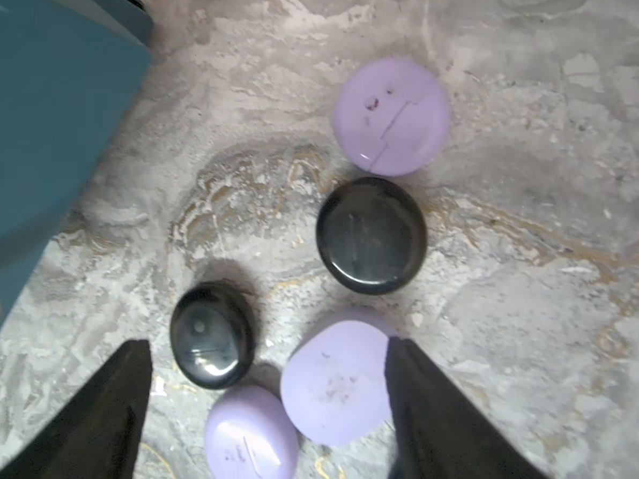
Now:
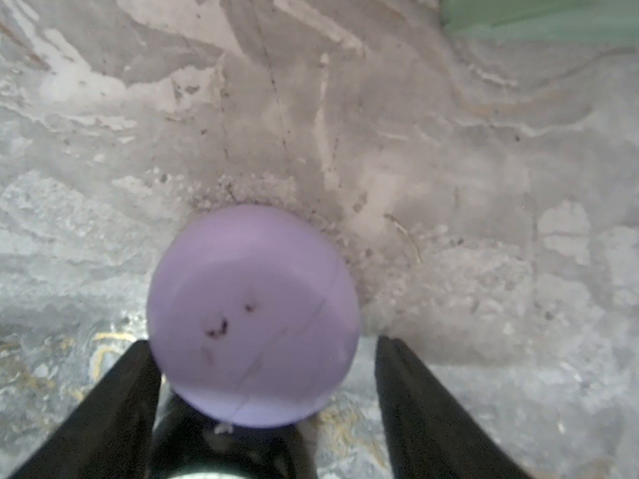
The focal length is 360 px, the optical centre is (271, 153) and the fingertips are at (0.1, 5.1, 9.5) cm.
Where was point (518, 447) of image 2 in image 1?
[576, 229]
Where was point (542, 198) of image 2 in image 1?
[563, 53]
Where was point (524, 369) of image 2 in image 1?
[569, 167]
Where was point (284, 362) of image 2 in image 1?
[407, 122]
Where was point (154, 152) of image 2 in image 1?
[336, 49]
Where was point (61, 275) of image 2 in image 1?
[280, 119]
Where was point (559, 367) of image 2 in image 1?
[596, 165]
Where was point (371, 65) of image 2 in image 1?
out of view
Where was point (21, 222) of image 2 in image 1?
[263, 91]
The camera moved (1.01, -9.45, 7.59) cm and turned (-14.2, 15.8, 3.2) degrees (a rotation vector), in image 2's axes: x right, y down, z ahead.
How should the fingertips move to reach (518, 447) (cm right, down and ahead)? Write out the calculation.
In image 1: (576, 229)
Lens distortion: small
Corrected for the turn = (576, 229) rotated by (14.2, -15.8, -3.2) degrees = (433, 122)
Shift in y = 122 - 447 = -325 px
Pixels from centre = 122 - 153 = -31 px
Depth = (focal length · move down - pixels from centre · move ahead) / shift = (360 · (-9.45) - (-31) · 7.59) / (-325) = (-3402 - (-235.29)) / (-325) = -3166.71 / (-325) = 9.7 cm
Right of the camera ≈ 6.7 cm
Down from the camera ≈ 7.4 cm
Offset = (right, down, depth) - fingertips = (6.7, 7.4, 9.7) - (0.1, 5.1, 9.5) = (6.6, 2.3, 0.2) cm
Between the fingers? no
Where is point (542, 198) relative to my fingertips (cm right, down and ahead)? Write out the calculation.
In image 1: (563, 53)
Lens distortion: small
Corrected for the turn = (563, 53) rotated by (14.2, -15.8, -3.2) degrees = (437, -39)
Shift in y = -39 - 198 = -237 px
Pixels from centre = -39 - 153 = -192 px
Depth = (focal length · move down - pixels from centre · move ahead) / shift = (360 · (-9.45) - (-192) · 7.59) / (-237) = (-3402 - (-1457.28)) / (-237) = -1944.72 / (-237) = 8.2 cm
Right of the camera = (x - centre x) · depth / focal length = (542 - 271) · 8.2 / 360 = 6.2 cm
Down from the camera = (y - centre y) · depth / focal length = (198 - 153) · 8.2 / 360 = 1.0 cm
Offset = (right, down, depth) - fingertips = (6.2, 1.0, 8.2) - (0.1, 5.1, 9.5) = (6.1, -4.1, -1.3) cm
Between the fingers? no
